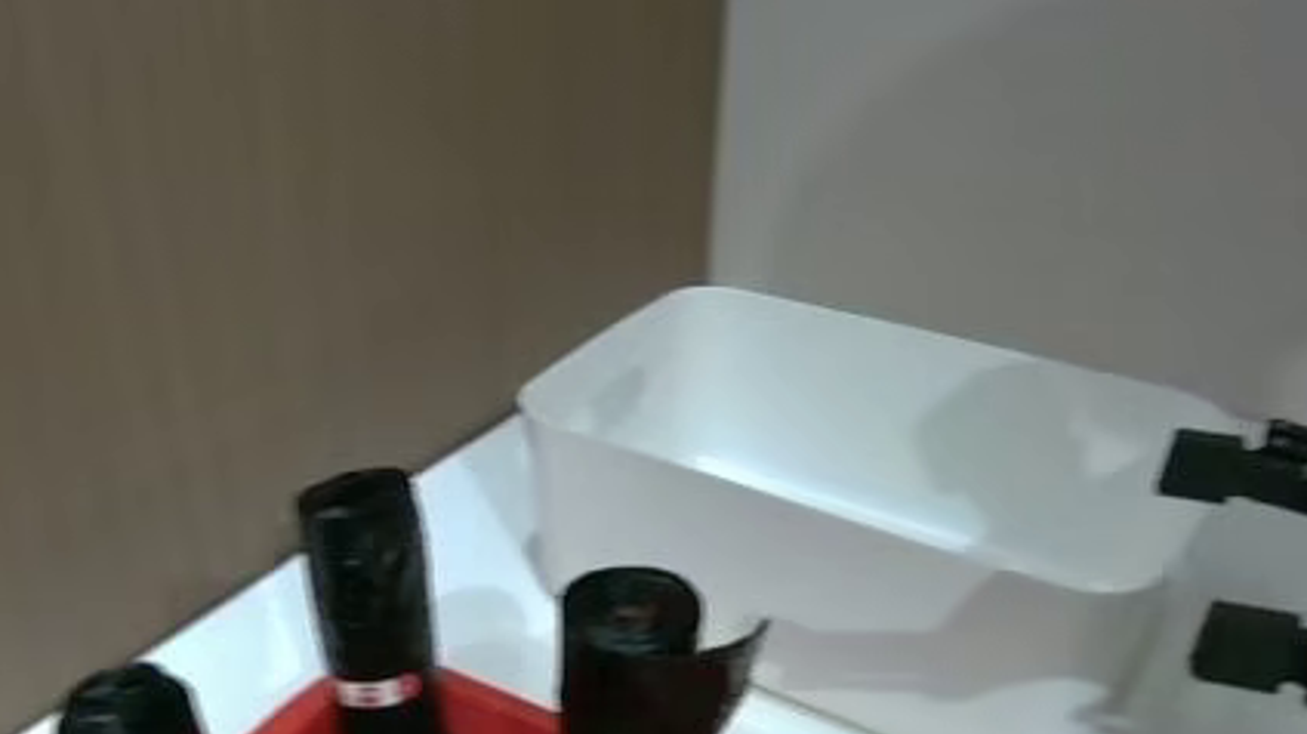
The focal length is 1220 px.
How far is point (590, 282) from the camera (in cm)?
85.9
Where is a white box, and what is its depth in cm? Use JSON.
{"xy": [975, 498], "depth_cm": 66.2}
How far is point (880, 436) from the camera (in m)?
0.683
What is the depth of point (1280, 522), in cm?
68.3
